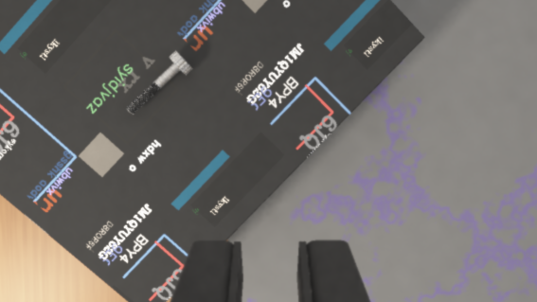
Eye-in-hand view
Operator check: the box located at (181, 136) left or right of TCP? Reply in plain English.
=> For the box, it's left.
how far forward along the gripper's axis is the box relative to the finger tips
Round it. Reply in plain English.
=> Looks like 0.12 metres.
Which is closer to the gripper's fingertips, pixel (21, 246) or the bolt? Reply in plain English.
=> Closest is the bolt.
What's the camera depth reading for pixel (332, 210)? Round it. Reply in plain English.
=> 0.28 metres or so.
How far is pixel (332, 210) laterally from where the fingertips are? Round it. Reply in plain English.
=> My estimate is 0.04 metres to the right.
